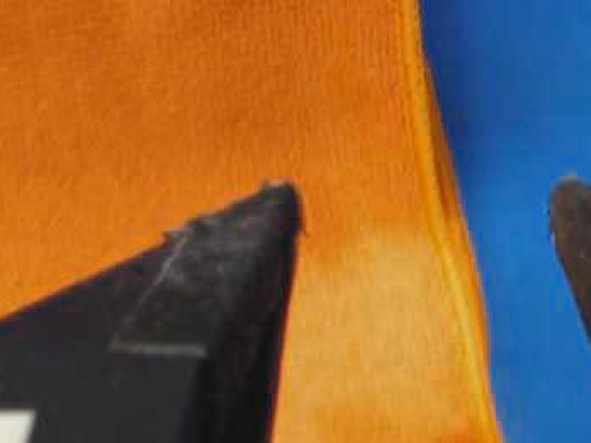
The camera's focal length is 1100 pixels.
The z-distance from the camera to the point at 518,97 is 25 cm.
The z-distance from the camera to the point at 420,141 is 24 cm.
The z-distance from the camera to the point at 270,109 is 24 cm.
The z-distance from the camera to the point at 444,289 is 24 cm.
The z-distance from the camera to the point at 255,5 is 23 cm.
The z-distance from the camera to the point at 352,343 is 24 cm.
